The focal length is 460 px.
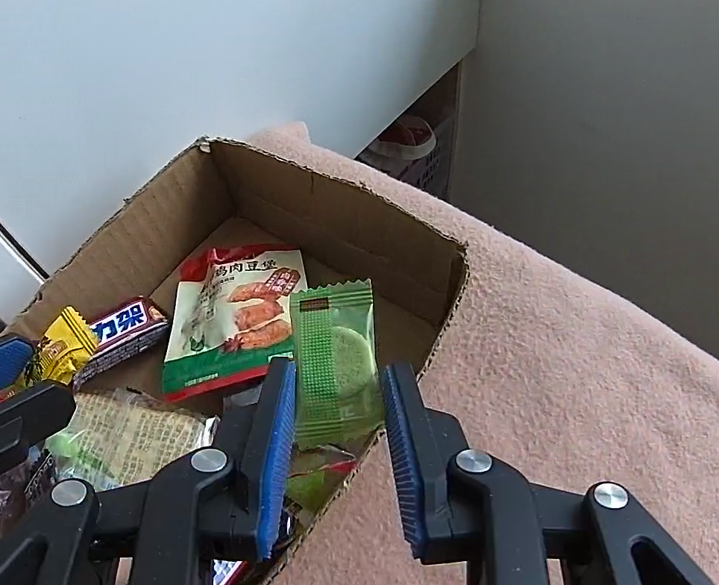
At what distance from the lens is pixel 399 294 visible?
0.776ft

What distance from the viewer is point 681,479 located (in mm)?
180

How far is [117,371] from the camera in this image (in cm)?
22.1

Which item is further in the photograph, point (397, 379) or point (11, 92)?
point (11, 92)

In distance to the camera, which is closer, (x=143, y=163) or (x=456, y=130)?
(x=143, y=163)

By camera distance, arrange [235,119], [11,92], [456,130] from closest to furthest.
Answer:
[11,92] → [235,119] → [456,130]

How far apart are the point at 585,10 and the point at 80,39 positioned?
1.820 feet

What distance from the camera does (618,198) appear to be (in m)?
0.628

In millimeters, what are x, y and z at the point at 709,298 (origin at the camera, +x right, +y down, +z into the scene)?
(598, 22, 620)

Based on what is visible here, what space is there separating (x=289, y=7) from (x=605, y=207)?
58.4 centimetres

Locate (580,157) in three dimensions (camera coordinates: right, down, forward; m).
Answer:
(0.340, -0.199, 0.624)

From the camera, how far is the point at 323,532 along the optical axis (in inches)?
7.37

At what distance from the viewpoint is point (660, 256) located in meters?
0.643

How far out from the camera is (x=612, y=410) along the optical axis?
0.204 meters

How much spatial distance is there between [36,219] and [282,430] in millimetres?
226

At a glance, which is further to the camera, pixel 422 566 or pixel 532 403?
pixel 532 403

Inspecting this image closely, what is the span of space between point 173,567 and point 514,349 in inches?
7.97

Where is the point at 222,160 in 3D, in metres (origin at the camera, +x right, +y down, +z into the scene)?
(-0.077, -0.074, 0.245)

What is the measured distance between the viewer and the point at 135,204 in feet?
0.713

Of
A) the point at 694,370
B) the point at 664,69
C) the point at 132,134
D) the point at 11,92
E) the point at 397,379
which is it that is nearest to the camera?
the point at 397,379

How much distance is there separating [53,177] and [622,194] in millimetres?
713

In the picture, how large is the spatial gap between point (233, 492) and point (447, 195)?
837 millimetres

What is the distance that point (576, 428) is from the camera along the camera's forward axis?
201mm
